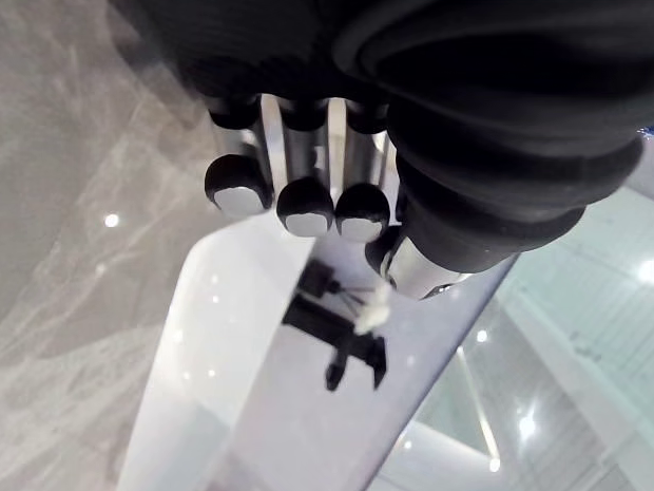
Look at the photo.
> How far is pixel 492,225 from where the picture was taken?
64 millimetres
> How far does pixel 441,239 lie from the point of view of this shot?
82 millimetres
> which one is more distant pixel 636,95 or pixel 244,92
pixel 244,92
> With pixel 575,133 as zero, what's the depth of pixel 108,79?
41 millimetres
> Depth reading at pixel 115,324?
81 millimetres
> Tell me the distance between pixel 115,324 and pixel 492,225.
91 millimetres
> how far pixel 441,239 from pixel 636,95
47 millimetres
